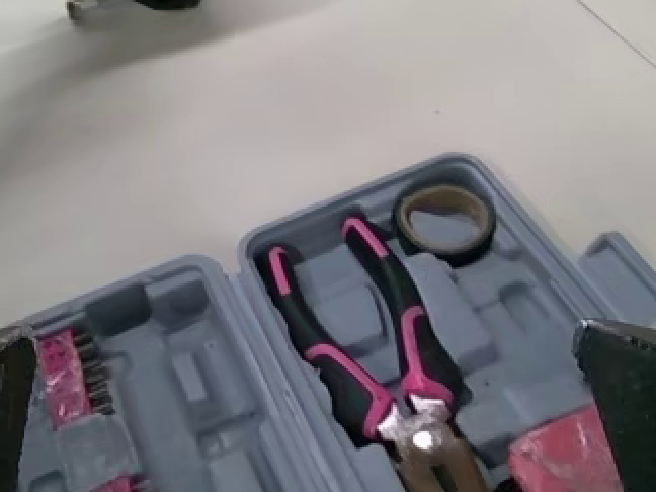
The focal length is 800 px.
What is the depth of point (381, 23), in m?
0.46
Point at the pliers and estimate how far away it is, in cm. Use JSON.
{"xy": [440, 472], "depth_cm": 27.7}
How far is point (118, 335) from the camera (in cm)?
35.1
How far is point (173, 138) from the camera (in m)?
0.43
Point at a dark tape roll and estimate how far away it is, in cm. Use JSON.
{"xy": [440, 199], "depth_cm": 36.2}
